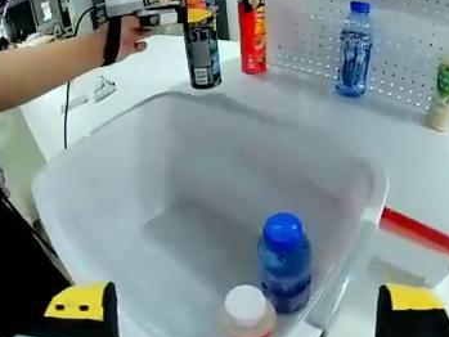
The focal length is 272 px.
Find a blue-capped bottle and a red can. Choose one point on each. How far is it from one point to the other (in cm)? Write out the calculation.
Blue-capped bottle: at (283, 264), depth ~ 26.9 cm
Red can: at (252, 32), depth ~ 60.3 cm
Difference in the image plane ~ 41.3 cm
Depth difference = 60.3 - 26.9 = 33.4 cm
Straight-line distance = sqrt(difference in the image plane**2 + depth difference**2) = sqrt(41.3**2 + 33.4**2) = 53.1 cm
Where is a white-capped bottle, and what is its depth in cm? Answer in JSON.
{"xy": [247, 320], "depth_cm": 22.1}
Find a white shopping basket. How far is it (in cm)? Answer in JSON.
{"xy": [87, 185], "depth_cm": 39.4}
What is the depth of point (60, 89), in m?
1.254
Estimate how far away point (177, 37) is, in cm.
173.2
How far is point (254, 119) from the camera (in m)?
0.392
